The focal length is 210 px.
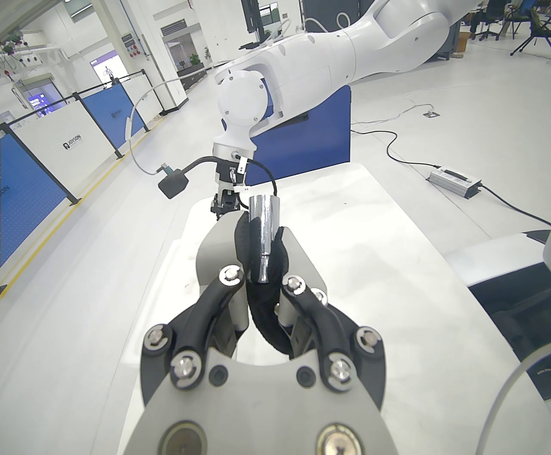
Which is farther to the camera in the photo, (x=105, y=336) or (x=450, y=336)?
(x=105, y=336)

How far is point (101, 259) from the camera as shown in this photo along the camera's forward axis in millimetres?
1699

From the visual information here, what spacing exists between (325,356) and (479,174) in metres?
1.94

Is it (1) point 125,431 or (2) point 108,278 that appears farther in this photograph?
(2) point 108,278

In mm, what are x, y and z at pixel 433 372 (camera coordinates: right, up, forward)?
(229, -190, 259)

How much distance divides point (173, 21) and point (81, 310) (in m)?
7.34

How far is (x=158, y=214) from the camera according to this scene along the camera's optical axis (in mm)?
1970

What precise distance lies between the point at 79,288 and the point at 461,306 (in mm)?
2138

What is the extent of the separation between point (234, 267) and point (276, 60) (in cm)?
33.7

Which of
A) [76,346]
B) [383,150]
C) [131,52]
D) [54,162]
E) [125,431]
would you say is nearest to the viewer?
[125,431]

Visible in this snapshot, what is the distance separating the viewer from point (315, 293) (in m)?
0.09

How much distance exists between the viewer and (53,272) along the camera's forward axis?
5.803 ft

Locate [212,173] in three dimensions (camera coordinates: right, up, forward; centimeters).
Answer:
(-57.5, 63.9, 230.1)

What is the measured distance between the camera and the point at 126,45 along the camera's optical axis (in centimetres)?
439.1

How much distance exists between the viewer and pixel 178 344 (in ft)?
0.22

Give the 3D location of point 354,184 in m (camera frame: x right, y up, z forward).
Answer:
(0.261, 0.135, 0.589)

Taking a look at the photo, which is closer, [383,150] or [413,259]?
[413,259]

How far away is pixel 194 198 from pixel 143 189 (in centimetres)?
92.2

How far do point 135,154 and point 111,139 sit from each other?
0.52 meters

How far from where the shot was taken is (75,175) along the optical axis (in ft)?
9.49

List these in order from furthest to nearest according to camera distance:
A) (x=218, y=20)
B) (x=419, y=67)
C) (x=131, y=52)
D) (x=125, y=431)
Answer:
1. (x=218, y=20)
2. (x=131, y=52)
3. (x=419, y=67)
4. (x=125, y=431)

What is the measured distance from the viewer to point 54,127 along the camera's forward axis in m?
2.64

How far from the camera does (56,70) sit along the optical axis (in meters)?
3.97
